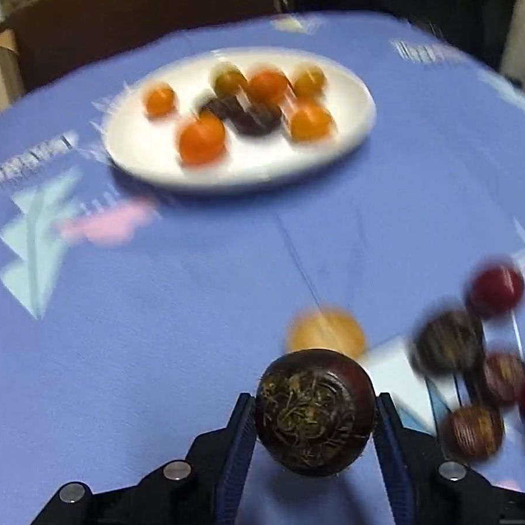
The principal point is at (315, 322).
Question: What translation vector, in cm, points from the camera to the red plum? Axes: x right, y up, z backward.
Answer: (11.7, 1.7, -20.8)

